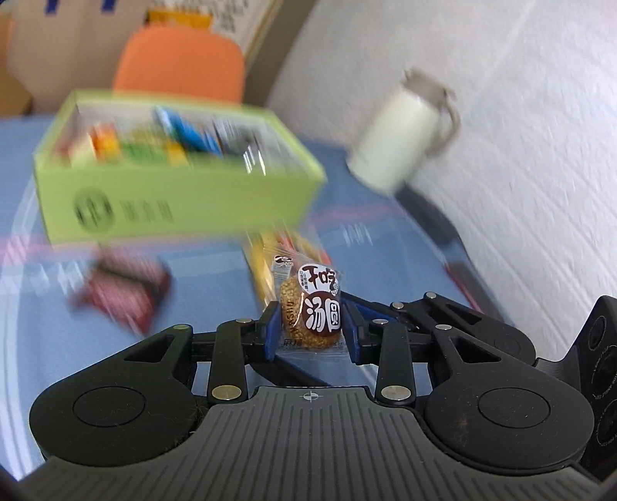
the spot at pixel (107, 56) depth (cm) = 49
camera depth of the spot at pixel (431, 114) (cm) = 49
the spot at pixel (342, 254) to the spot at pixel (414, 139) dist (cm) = 30
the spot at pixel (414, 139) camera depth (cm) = 52
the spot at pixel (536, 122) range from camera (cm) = 40
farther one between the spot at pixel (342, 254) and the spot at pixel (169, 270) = spot at pixel (342, 254)
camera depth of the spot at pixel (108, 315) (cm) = 18
